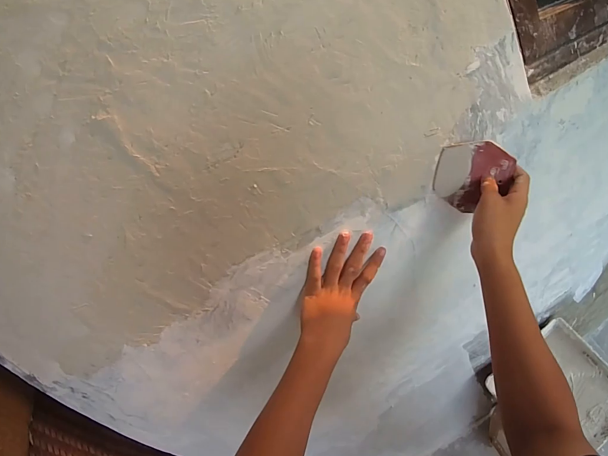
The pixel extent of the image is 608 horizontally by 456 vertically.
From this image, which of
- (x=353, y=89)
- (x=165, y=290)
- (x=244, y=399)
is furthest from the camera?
(x=244, y=399)

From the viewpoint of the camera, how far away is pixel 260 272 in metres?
0.449

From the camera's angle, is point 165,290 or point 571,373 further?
point 571,373

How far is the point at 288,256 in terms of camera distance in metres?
0.447

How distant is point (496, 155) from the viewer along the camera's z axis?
393 mm

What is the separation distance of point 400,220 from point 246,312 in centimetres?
24.0

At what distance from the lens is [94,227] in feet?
1.161

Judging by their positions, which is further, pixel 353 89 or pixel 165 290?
pixel 165 290

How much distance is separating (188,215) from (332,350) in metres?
0.229

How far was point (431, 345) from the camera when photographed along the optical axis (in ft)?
2.197

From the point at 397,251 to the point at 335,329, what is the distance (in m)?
0.141

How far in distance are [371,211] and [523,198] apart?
0.622 ft

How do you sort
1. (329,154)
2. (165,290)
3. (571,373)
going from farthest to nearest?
(571,373)
(165,290)
(329,154)

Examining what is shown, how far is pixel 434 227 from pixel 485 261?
129mm

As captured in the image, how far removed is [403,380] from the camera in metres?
0.716

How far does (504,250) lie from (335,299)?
21.7cm

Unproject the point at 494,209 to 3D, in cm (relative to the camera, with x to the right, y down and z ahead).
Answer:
(20.7, -2.0, 35.6)

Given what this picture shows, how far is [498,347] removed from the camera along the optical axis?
34.1 centimetres

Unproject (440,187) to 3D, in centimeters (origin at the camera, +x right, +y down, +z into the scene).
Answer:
(17.4, -5.2, 43.7)

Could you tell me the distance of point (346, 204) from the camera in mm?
425

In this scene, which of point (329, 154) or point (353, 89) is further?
point (329, 154)

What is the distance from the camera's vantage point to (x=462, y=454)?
42.22 inches

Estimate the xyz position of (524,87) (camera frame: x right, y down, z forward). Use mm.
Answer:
(287, -187, 387)
